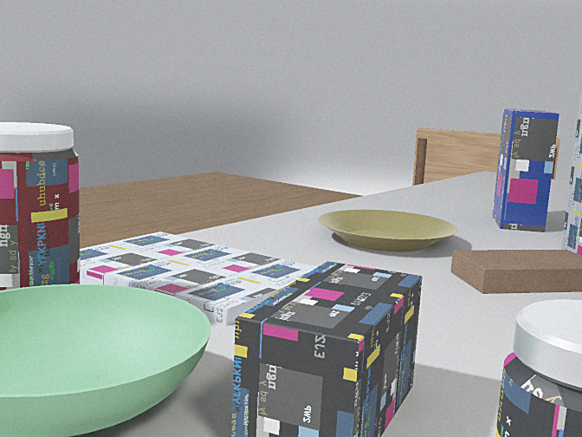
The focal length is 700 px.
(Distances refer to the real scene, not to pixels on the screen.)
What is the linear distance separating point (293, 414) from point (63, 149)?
0.276 m

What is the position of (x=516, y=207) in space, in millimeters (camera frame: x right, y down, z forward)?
(323, -15, 990)

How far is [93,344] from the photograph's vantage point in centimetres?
48.4

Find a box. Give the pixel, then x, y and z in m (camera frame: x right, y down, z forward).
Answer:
[525,169], at (0.332, -0.069, 0.978)

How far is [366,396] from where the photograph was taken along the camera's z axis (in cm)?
35.9

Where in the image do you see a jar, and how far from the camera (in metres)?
(14, 206), 0.491 metres

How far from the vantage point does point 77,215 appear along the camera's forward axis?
21.13 inches

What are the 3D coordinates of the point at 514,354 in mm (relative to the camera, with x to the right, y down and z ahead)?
(81, 50, 252)

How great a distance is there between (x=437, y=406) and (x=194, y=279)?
0.903ft

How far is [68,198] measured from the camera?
52.0cm

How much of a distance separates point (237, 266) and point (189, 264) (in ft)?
0.157

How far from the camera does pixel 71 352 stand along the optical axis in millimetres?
478

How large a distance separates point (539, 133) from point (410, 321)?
625 mm

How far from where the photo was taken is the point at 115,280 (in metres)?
0.635

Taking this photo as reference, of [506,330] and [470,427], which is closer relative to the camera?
[470,427]

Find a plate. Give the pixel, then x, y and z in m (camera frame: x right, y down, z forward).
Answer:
(387, 228), at (0.131, 0.014, 0.940)

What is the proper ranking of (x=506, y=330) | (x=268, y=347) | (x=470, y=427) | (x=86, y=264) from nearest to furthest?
(x=268, y=347) < (x=470, y=427) < (x=506, y=330) < (x=86, y=264)

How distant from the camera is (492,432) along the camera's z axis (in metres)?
0.411

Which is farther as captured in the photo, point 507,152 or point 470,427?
point 507,152

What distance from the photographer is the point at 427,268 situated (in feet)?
2.522
